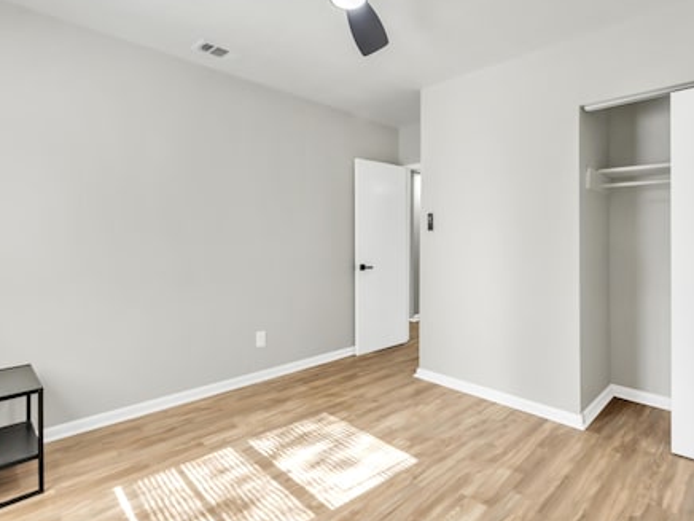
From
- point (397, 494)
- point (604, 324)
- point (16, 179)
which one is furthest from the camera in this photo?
point (604, 324)

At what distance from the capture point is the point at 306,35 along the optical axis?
265 cm

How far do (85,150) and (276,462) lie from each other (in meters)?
2.26

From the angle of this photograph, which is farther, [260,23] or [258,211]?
[258,211]

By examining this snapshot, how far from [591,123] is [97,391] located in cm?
381

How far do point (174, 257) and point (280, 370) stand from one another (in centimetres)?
139

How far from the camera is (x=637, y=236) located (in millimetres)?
2977

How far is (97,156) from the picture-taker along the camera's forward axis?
2.76m

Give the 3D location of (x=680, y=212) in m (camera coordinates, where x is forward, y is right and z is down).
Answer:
(2.23, 1.90, -0.28)

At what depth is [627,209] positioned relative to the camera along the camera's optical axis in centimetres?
301

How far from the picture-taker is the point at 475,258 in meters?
3.24

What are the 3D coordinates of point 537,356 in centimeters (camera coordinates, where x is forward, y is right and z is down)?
(289, 136, 67)

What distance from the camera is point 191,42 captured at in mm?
2821

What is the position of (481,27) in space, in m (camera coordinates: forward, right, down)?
(2.47, 0.85, -1.46)

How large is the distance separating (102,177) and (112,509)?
6.32ft

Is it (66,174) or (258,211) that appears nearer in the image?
(66,174)

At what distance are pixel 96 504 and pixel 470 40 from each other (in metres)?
3.35

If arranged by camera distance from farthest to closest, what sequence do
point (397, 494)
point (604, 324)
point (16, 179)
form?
point (604, 324), point (16, 179), point (397, 494)

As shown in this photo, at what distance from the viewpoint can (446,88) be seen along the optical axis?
3.35 m

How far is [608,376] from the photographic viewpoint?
10.3 feet

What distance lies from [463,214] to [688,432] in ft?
6.40

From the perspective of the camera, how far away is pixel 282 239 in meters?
3.76

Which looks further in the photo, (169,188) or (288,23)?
(169,188)
